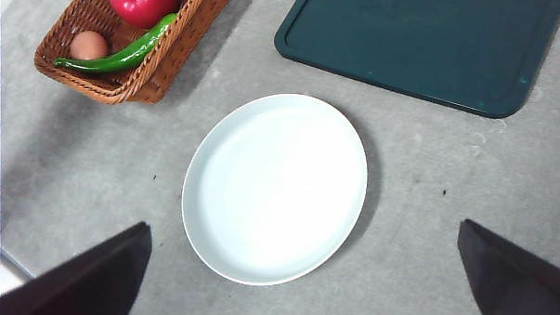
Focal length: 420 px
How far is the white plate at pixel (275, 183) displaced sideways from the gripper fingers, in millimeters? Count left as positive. 29
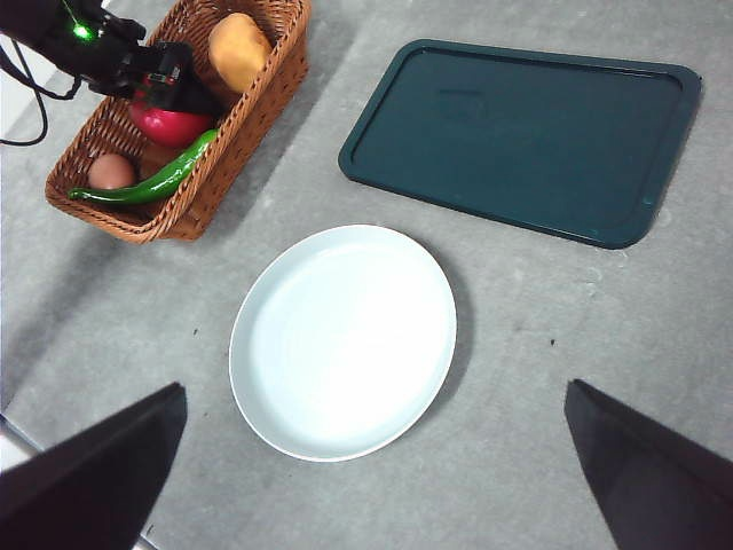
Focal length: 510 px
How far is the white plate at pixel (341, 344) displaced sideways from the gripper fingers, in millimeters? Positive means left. 27
